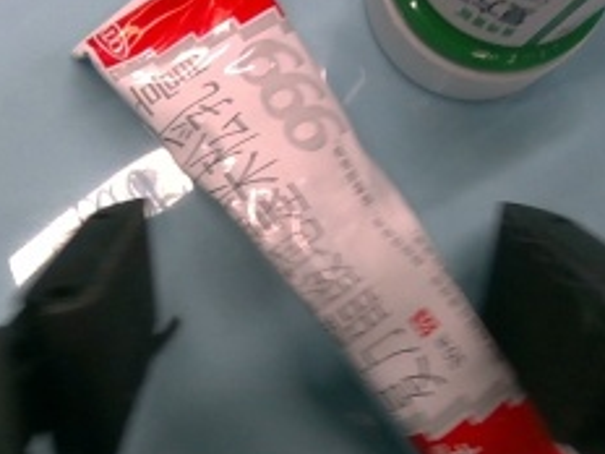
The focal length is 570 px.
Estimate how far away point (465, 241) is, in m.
0.11
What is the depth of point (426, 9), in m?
0.09
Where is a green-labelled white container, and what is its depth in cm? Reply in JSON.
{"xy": [478, 27], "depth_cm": 8.5}
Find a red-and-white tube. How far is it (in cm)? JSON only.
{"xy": [348, 283], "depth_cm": 8.8}
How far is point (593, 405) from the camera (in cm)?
6.8
